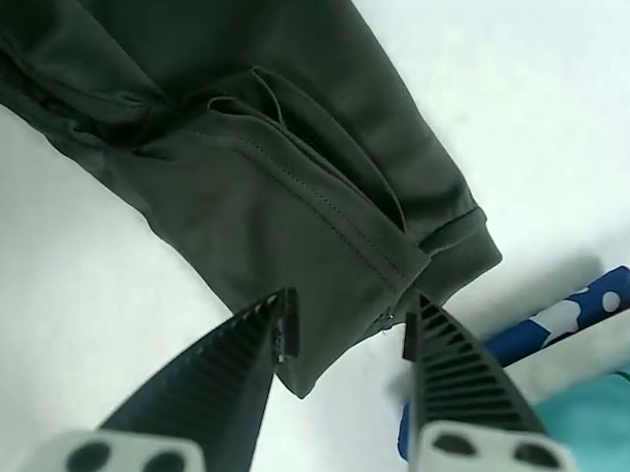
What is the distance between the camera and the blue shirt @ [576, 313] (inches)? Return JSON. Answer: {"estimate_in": 9.1}
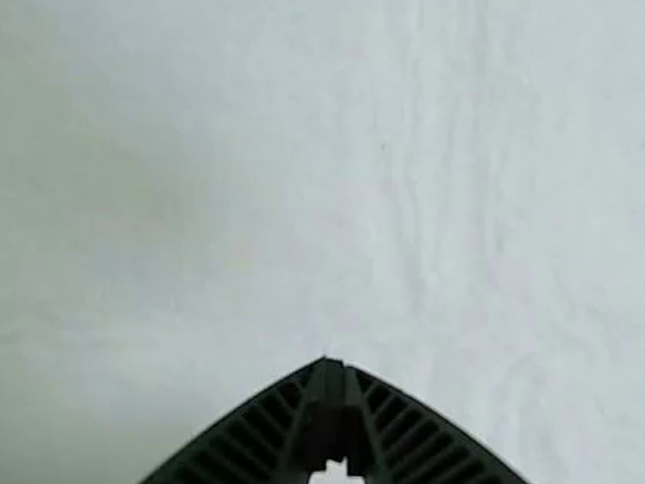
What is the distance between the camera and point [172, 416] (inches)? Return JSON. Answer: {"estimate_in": 8.0}
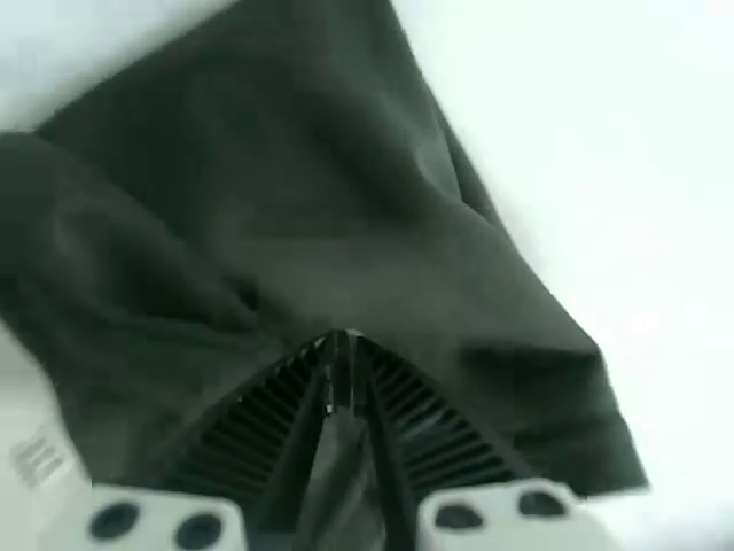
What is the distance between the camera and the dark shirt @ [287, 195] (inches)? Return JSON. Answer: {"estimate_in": 6.5}
